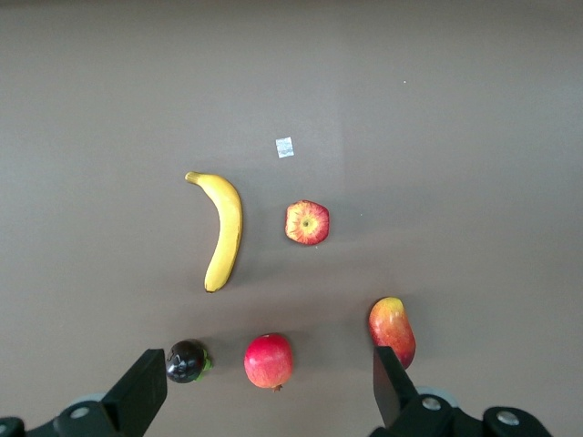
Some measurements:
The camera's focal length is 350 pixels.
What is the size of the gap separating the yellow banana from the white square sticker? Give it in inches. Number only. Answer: 3.4
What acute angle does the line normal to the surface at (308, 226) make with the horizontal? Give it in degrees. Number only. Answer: 87
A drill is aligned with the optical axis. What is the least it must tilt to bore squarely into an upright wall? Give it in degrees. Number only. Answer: 86
